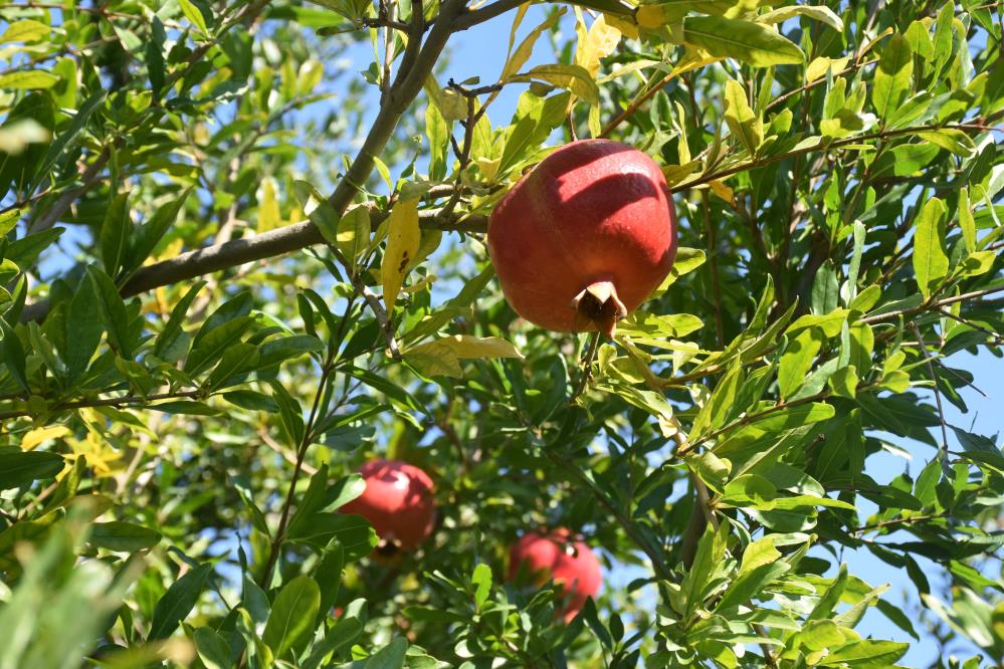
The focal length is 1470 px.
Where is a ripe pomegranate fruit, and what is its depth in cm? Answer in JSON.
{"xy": [583, 236], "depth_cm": 62.9}
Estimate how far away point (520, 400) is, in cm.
93.5
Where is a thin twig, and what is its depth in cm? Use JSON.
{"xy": [935, 387], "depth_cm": 70.5}
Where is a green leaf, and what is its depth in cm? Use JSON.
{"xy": [741, 41], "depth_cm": 61.9}
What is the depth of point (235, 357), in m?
0.679
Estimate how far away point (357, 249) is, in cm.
70.2
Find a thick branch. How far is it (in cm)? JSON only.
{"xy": [250, 253], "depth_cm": 75.0}
